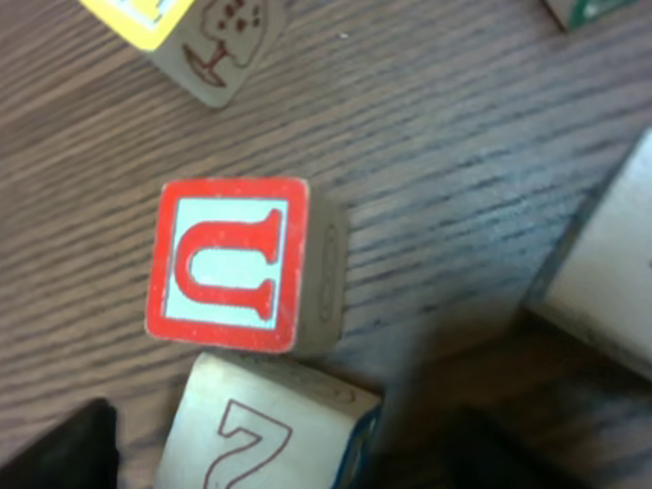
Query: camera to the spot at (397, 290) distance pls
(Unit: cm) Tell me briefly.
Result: Estimated at 10.8 cm.
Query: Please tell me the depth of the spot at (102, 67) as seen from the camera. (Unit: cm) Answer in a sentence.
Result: It's roughly 14.0 cm from the lens.
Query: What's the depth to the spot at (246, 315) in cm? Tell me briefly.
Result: Roughly 8.3 cm.
